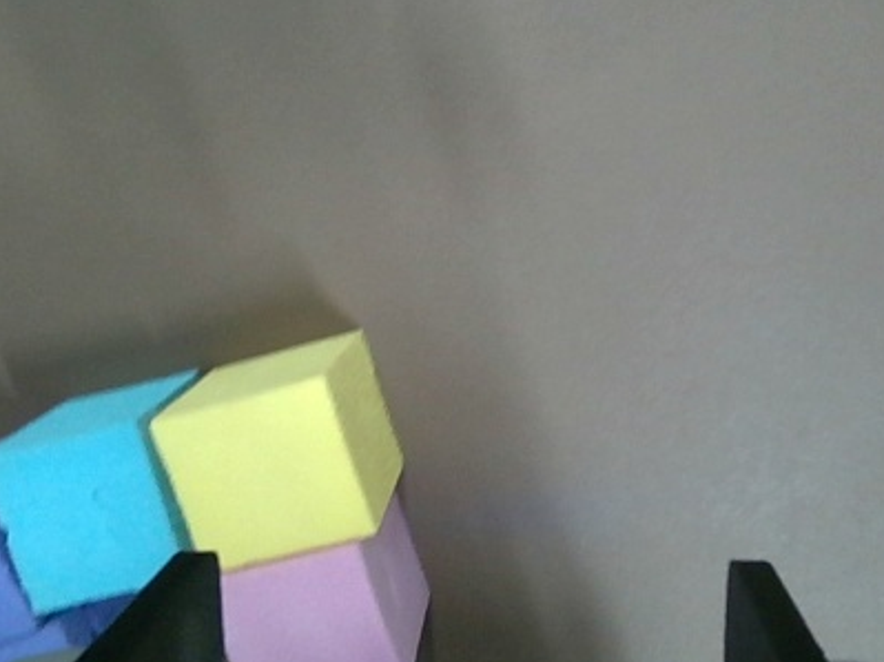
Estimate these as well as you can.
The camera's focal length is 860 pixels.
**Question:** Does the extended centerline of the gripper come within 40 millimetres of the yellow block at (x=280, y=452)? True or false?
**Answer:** false

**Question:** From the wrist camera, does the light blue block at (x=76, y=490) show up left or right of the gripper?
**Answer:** left

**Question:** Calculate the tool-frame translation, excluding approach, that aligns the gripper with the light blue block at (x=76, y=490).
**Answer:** left: 145 millimetres / down: 21 millimetres

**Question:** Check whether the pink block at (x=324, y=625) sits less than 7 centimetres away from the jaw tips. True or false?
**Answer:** false

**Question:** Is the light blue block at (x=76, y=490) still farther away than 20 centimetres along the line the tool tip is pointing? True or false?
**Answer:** false

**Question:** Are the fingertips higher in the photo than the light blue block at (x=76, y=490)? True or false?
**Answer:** false

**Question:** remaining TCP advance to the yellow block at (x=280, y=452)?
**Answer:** 124 millimetres

